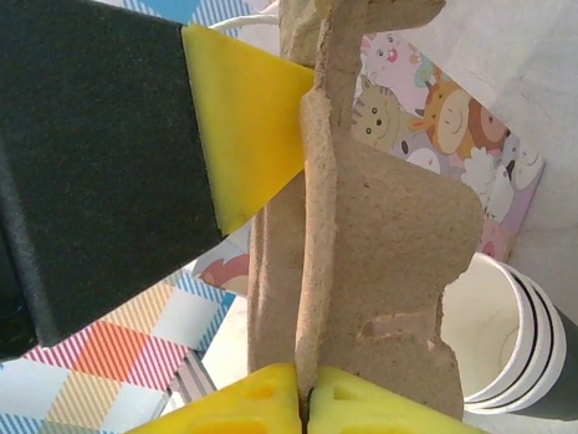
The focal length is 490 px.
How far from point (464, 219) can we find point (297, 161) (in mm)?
38

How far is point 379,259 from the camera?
98 millimetres

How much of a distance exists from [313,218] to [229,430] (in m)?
0.035

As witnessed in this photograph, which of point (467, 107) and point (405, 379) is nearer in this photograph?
point (405, 379)

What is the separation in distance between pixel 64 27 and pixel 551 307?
0.947 ft

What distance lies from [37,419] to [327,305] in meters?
0.817

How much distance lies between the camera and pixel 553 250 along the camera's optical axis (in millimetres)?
398

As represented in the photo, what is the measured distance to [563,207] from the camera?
1.334 feet

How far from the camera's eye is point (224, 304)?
832mm

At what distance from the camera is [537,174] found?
433 millimetres

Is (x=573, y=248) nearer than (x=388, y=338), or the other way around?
(x=388, y=338)

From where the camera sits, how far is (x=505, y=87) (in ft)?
1.680

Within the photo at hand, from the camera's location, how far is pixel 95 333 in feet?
2.459

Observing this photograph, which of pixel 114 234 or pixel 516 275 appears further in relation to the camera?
pixel 516 275

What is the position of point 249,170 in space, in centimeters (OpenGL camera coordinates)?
(-0.7, 0.8, -8.5)

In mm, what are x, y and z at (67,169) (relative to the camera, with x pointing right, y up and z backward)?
(-34, 7, -75)

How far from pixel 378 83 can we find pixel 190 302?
572 mm

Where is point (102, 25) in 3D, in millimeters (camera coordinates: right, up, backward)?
(-28, 28, -72)

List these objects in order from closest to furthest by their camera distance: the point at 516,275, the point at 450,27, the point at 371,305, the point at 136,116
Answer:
the point at 136,116 < the point at 371,305 < the point at 516,275 < the point at 450,27

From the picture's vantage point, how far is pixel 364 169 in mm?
94

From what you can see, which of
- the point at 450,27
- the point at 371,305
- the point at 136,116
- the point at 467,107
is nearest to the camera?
the point at 136,116

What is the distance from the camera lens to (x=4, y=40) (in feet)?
0.228
